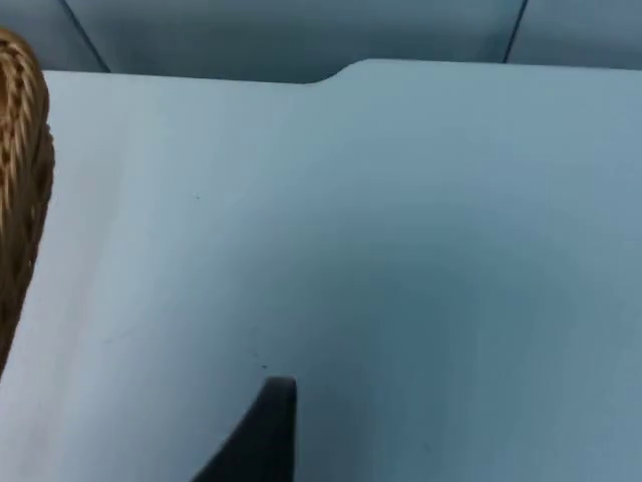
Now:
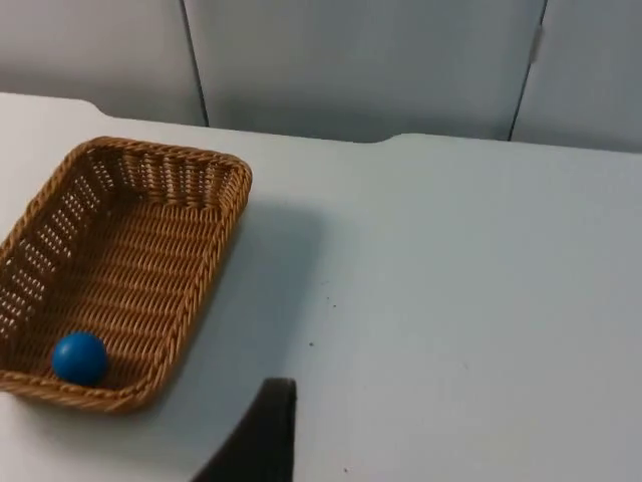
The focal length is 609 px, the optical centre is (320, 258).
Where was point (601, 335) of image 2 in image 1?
[603, 394]
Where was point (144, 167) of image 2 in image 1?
out of view
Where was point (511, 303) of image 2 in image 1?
[490, 351]
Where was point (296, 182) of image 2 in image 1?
[212, 168]
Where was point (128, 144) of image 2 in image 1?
out of view
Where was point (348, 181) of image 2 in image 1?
[281, 159]
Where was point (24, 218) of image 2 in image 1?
out of view
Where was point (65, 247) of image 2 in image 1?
out of view
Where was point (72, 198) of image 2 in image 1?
out of view
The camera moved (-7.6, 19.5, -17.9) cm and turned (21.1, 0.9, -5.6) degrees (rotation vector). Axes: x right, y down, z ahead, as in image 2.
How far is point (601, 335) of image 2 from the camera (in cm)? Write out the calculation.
Match in image 1: (603, 394)
Lens distortion: small
Corrected for the turn = (603, 394) rotated by (-21.1, -0.9, 5.6) degrees = (612, 696)
Parallax in y = 696 - 335 = 361 px
Pixels from centre = 696 - 258 = 438 px
Depth = (focal length * move down - pixels from centre * move ahead) / parallax = (609 * 19.5 - 438 * (-17.9)) / 361 = (11875.5 - (-7840.2)) / 361 = 19715.7 / 361 = 54.6 cm
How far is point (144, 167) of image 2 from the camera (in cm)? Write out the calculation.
Match in image 1: out of view, so can't triangulate
Depth ~ 64.7 cm
